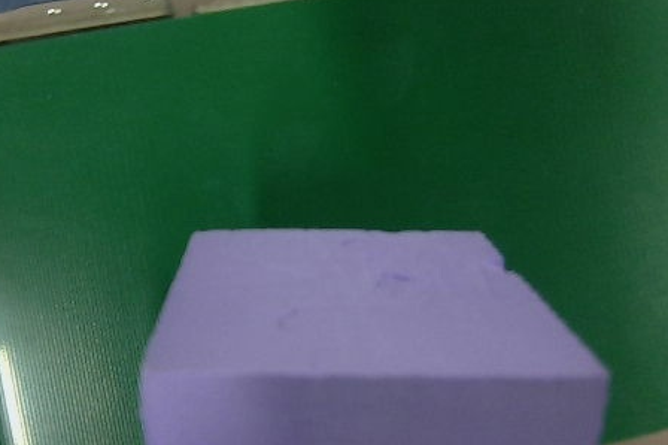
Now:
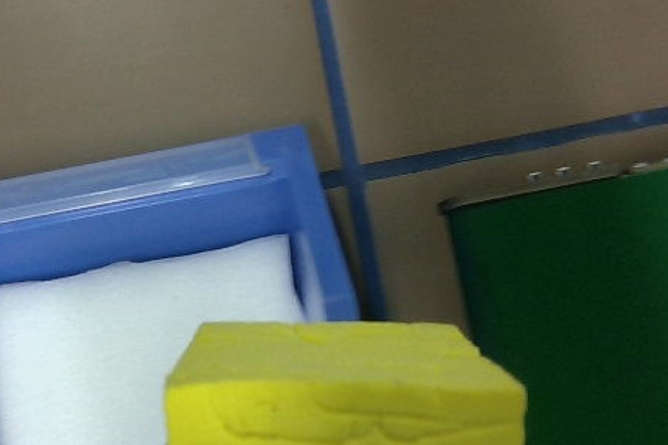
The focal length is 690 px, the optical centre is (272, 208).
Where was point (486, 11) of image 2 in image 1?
out of view
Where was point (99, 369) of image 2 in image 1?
out of view
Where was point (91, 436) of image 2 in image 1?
out of view
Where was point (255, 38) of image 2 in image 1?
out of view
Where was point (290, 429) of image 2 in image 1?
out of view
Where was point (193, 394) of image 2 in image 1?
moved
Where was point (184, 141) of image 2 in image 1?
out of view
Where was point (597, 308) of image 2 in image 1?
[124, 222]
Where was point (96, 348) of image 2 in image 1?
out of view
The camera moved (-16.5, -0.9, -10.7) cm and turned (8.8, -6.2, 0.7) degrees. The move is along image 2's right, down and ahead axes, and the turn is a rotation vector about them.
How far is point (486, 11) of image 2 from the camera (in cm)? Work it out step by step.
In image 1: out of view, so can't triangulate
Depth by eye ≈ 39.9 cm
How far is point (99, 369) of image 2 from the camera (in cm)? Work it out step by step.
In image 1: out of view, so can't triangulate
Depth by eye ≈ 34.4 cm
